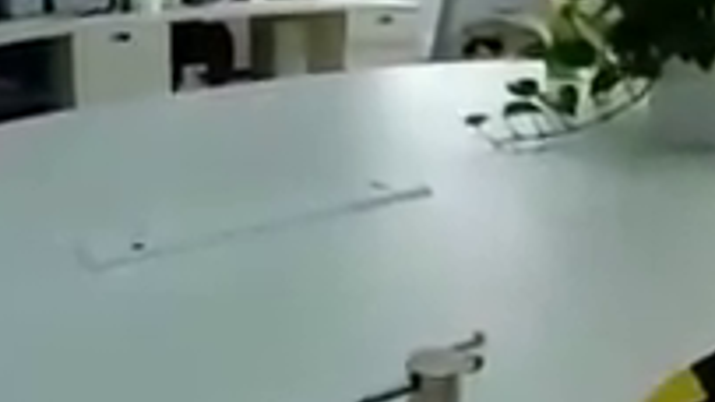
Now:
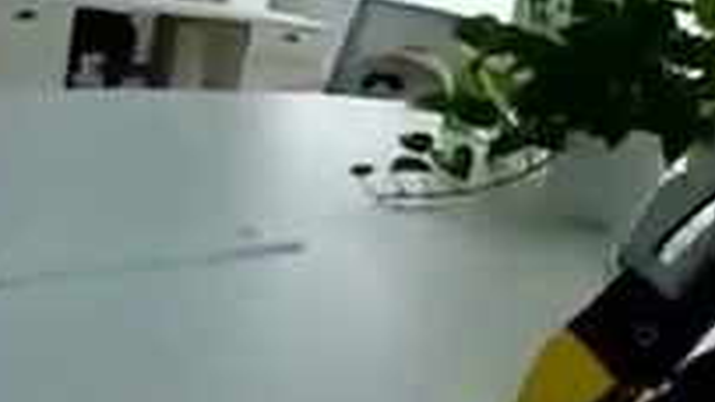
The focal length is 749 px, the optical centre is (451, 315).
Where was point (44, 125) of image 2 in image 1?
[161, 124]
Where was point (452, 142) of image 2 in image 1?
[557, 85]
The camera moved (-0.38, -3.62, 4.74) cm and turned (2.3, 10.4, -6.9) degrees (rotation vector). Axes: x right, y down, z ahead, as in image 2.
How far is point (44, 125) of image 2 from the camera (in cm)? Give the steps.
Same point in image 1: (161, 124)
Lens distortion: too large to triangulate
Estimated depth ≈ 75.3 cm
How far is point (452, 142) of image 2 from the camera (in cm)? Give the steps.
Same point in image 1: (557, 85)
Lens distortion: too large to triangulate
Estimated depth ≈ 78.4 cm
